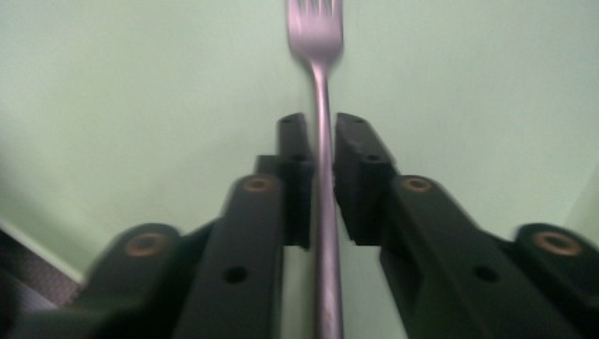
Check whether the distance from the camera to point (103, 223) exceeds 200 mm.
Nope

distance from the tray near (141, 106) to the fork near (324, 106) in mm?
Roughly 70 mm

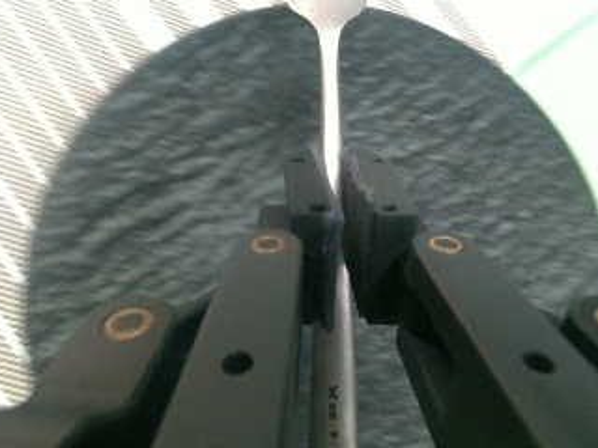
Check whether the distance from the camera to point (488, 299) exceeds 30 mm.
Yep

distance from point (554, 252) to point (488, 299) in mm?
Roughly 116 mm

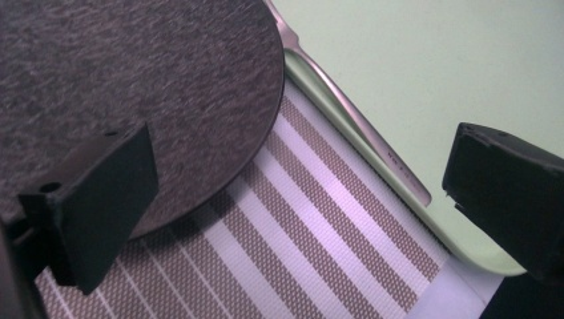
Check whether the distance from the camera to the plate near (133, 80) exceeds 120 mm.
Yep

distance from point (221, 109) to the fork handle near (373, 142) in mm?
Roughly 93 mm

